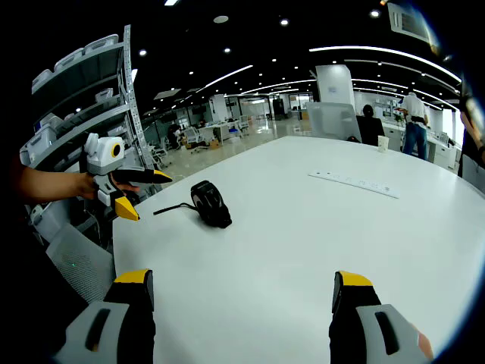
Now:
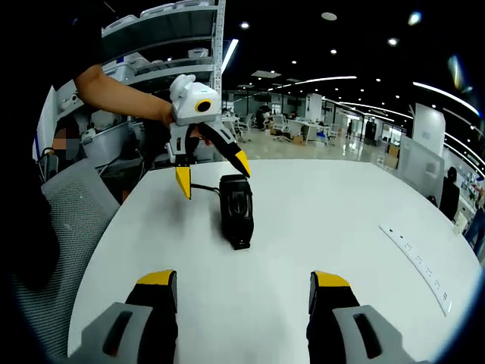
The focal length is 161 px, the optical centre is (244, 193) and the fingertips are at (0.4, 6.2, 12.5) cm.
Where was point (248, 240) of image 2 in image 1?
[229, 218]
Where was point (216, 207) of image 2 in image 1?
[194, 214]
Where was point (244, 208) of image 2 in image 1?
[218, 198]
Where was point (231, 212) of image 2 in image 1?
[211, 204]
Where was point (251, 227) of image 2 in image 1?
[227, 210]
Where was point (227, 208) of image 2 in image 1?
[207, 202]
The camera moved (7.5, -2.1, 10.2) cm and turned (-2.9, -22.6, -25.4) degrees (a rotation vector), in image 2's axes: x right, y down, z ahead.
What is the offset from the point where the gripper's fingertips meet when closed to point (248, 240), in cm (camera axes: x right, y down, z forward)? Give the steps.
In image 1: (229, 218)
Lens distortion: small
Corrected for the turn = (229, 218) rotated by (2.9, 22.6, 25.4) degrees = (284, 216)
Parallax in x = 284 - 248 = 36 px
Pixels from centre = 284 - 244 = 40 px
Depth = (focal length * move right - pixels from centre * move ahead) / parallax = (161 * 7.5 - 40 * 10.2) / 36 = (1207.5 - 408) / 36 = 799.5 / 36 = 22.2 cm
Right of the camera ~ 0.6 cm
Down from the camera ~ 6.7 cm
From the fingertips = (right, down, depth) - fingertips = (0.6, 6.7, 22.2) - (0.4, 6.2, 12.5) = (0.2, 0.5, 9.7) cm
Between the fingers? no
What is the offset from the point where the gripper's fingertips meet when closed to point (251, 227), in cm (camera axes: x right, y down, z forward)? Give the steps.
In image 1: (227, 210)
Lens distortion: small
Corrected for the turn = (227, 210) rotated by (2.9, 22.6, 25.4) degrees = (286, 207)
Parallax in x = 286 - 251 = 35 px
Pixels from centre = 286 - 244 = 42 px
Depth = (focal length * move right - pixels from centre * move ahead) / parallax = (161 * 7.5 - 42 * 10.2) / 35 = (1207.5 - 428.4) / 35 = 779.1 / 35 = 22.3 cm
Right of the camera ~ 1.1 cm
Down from the camera ~ 4.8 cm
From the fingertips = (right, down, depth) - fingertips = (1.1, 4.8, 22.3) - (0.4, 6.2, 12.5) = (0.7, -1.4, 9.8) cm
Between the fingers? no
